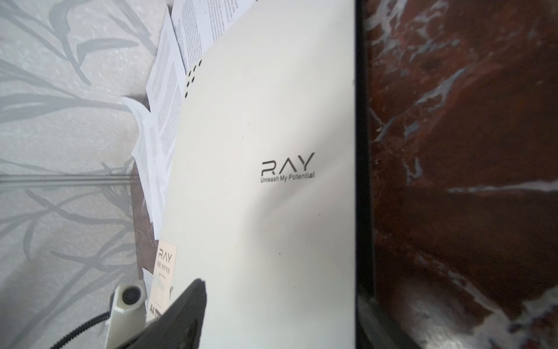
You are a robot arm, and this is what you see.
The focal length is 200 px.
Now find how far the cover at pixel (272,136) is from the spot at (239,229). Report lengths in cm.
About 6.8cm

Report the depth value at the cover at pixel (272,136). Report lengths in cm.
About 13.7cm

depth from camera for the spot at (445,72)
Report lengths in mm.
About 92mm

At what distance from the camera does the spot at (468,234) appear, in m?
About 0.087m

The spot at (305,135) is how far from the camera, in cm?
About 11.9cm

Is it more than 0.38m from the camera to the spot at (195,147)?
No

